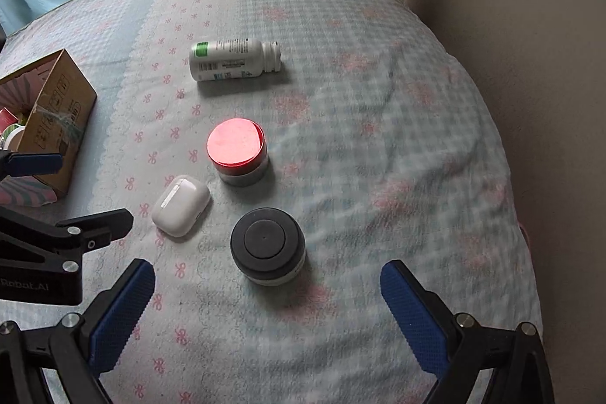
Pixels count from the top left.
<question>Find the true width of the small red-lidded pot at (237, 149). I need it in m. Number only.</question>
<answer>0.049</answer>
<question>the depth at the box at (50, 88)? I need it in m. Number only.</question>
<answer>0.225</answer>
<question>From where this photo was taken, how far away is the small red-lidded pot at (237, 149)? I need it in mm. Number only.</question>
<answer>231</answer>
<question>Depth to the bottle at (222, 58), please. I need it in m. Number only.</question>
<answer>0.276</answer>
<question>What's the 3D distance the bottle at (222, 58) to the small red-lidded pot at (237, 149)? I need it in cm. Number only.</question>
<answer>12.4</answer>
